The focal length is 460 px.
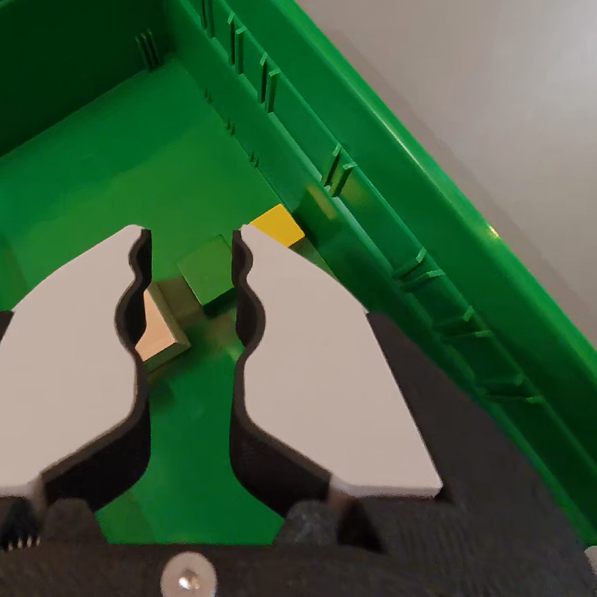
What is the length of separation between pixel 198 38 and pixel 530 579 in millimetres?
227

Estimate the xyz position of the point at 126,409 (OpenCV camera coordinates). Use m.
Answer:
(-0.028, 0.017, 0.071)

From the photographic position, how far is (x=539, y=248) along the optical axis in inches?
9.96

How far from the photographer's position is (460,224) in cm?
14.4

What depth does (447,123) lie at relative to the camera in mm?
260

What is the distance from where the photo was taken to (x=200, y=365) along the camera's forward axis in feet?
0.732

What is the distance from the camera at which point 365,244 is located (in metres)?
0.191

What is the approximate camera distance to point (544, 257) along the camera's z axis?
252 millimetres

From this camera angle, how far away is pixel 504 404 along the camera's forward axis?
0.583ft

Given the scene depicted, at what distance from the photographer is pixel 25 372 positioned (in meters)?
0.073

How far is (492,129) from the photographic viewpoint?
0.857ft

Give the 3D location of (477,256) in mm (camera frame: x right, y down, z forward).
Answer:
(48, -13, 146)

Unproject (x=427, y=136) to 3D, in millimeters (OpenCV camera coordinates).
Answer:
(63, -86, 258)
